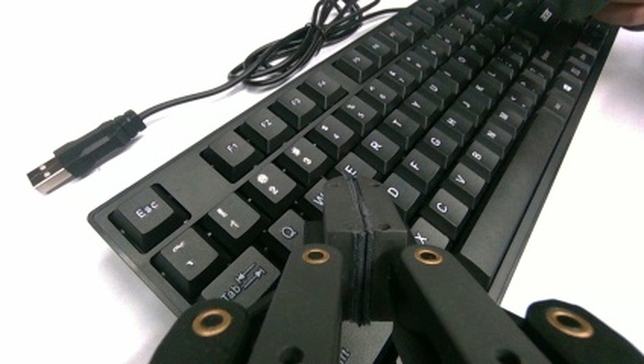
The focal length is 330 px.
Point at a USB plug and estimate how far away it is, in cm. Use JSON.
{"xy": [85, 152], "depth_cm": 13.0}
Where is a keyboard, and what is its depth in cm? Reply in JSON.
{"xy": [436, 111], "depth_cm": 16.3}
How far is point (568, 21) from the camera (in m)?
0.254
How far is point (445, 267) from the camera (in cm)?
6.5
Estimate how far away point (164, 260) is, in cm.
10.2
